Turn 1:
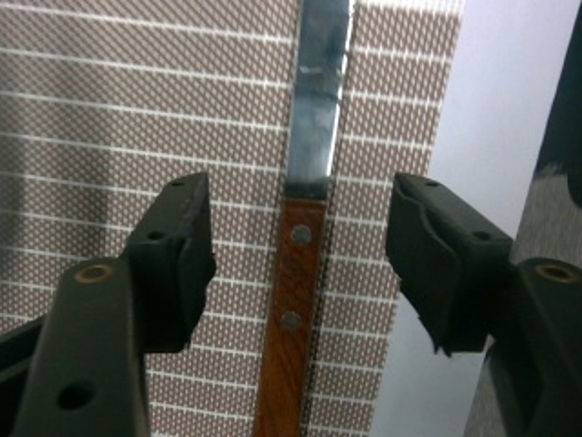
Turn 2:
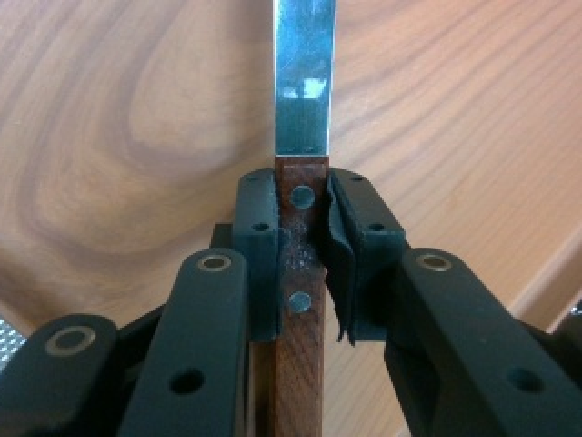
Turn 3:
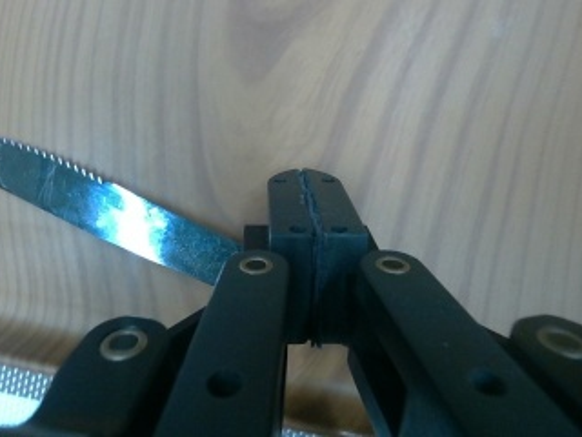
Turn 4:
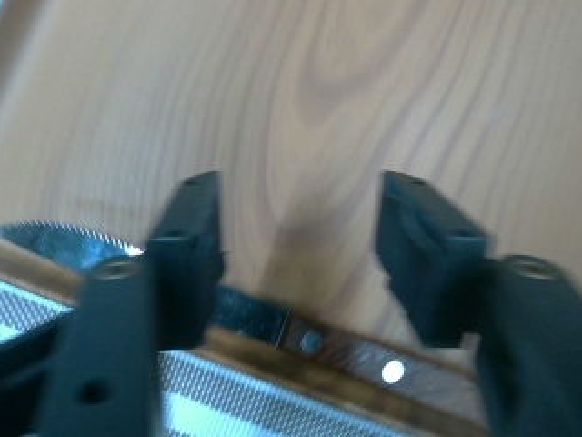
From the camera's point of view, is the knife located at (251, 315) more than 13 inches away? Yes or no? No
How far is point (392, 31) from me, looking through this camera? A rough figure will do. 6 inches
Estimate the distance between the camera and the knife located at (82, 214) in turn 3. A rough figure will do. 4 inches
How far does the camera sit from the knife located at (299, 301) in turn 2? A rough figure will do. 4 inches
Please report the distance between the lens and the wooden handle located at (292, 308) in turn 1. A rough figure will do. 5 inches
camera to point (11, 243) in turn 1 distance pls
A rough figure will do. 5 inches
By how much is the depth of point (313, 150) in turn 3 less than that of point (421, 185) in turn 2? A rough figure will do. 1 inch
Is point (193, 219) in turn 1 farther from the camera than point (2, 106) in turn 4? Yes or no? No
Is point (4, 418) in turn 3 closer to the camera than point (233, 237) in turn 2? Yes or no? No
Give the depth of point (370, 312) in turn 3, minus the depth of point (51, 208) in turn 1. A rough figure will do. -2 inches
